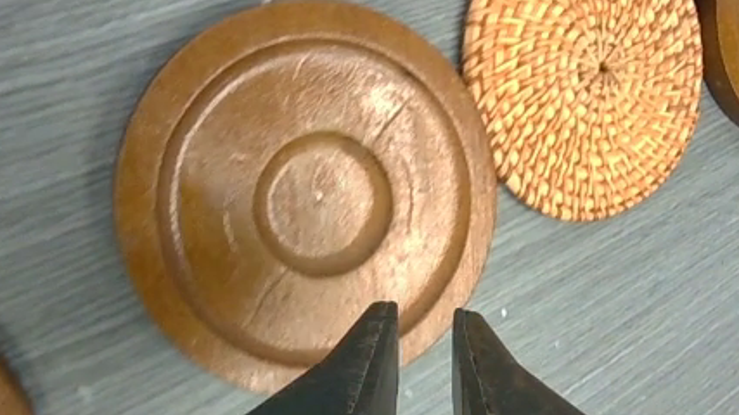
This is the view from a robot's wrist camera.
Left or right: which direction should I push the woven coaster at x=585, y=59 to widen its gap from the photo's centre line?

Right.

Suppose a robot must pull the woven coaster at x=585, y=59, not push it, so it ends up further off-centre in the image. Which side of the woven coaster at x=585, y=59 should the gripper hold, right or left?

Right.

